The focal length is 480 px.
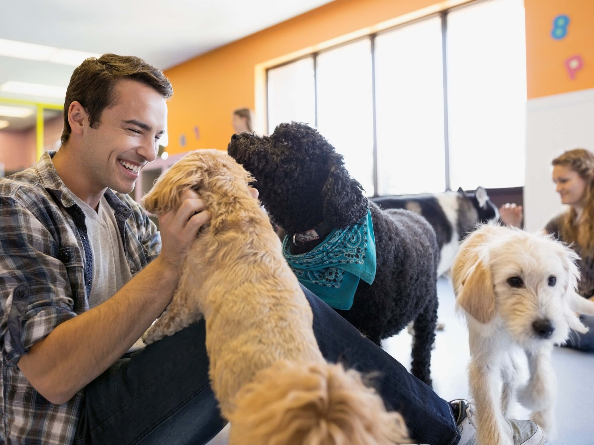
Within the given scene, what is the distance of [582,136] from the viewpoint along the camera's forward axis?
3656mm

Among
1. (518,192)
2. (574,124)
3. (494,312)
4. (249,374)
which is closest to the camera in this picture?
(249,374)

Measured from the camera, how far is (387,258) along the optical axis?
1.68m

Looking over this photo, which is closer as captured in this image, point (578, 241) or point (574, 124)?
point (578, 241)

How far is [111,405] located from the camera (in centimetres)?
104

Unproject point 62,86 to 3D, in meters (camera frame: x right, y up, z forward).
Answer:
(-4.70, 2.72, 9.42)

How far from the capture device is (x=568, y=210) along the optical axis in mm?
2891

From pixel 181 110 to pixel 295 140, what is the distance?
25.1ft

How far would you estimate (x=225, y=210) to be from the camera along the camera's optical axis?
1.00 meters

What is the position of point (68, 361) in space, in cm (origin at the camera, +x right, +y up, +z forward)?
(-47, -29, 97)

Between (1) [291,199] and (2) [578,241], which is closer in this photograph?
(1) [291,199]

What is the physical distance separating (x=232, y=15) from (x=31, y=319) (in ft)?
20.7

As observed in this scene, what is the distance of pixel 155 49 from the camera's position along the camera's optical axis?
7705mm

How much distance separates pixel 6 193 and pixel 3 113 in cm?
1105

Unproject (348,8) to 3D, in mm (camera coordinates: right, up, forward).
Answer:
(653, 2739, 6093)

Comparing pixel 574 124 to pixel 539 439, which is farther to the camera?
pixel 574 124

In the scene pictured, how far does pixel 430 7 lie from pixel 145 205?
519 cm

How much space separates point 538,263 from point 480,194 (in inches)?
102

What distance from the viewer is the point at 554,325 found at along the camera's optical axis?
1271 mm

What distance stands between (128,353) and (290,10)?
603cm

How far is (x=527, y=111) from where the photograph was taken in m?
4.12

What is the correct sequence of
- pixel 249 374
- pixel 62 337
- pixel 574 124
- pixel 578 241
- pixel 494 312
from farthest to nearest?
1. pixel 574 124
2. pixel 578 241
3. pixel 494 312
4. pixel 62 337
5. pixel 249 374

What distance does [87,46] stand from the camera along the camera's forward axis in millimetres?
7423
